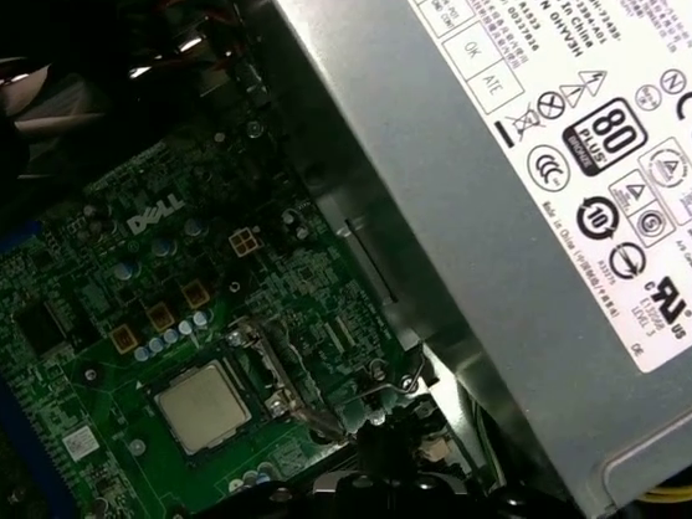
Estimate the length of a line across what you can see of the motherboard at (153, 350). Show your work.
Actual size ≈ 16.2 cm
Edges: (28, 425), (340, 241)
Size in pixels = √((340 − 28)² + (425 − 241)²) = 362 px
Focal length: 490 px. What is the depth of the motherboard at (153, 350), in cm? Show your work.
Distance from the camera = focal length × actual size / size in pixels = 490 × 16.2 / 362 = 21.9 cm
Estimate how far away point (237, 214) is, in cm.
22.0
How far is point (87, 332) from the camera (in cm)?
21.8
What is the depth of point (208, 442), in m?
0.214
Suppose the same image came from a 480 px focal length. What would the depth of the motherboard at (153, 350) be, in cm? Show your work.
Distance from the camera = focal length × actual size / size in pixels = 480 × 16.2 / 362 = 21.5 cm
